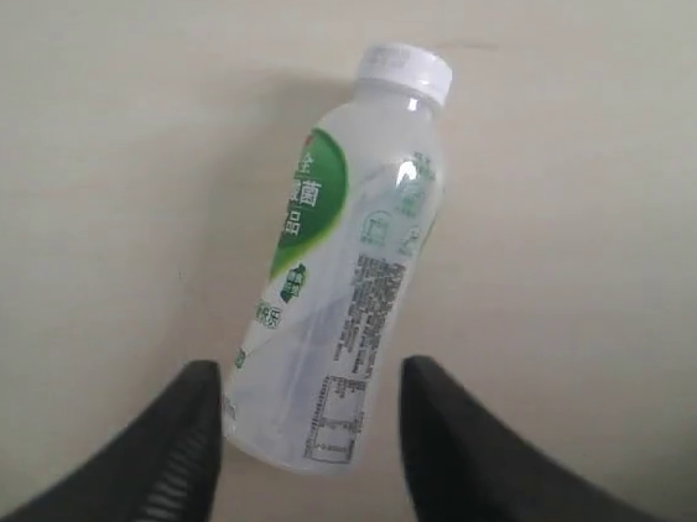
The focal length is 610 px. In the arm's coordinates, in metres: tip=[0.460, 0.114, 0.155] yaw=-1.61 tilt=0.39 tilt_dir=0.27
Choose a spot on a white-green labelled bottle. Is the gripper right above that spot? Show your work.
White-green labelled bottle: at (343, 270)
Where the gripper would land: (340, 325)
Error right in the image ~ 0.001 m
Error up in the image ~ 0.022 m
Image right, in the arm's axes = (cos(yaw), sin(yaw)) = (cos(-1.61), sin(-1.61)) = (-0.039, -0.999)
Image up, in the arm's axes = (-sin(yaw), cos(yaw)) = (0.999, -0.039)
Move = error right * image right + error up * image up = 0.001 * (-0.039, -0.999) + 0.022 * (0.999, -0.039) = (0.022, -0.002) m
Goal = tip + move = (0.460, 0.114) + (0.022, -0.002) = (0.482, 0.112) m
Distance to move = sqrt(0.022**2 + (-0.002)**2) = 0.022 m
Lined up (within 0.02 m)? 0.022 >= 0.02, so no
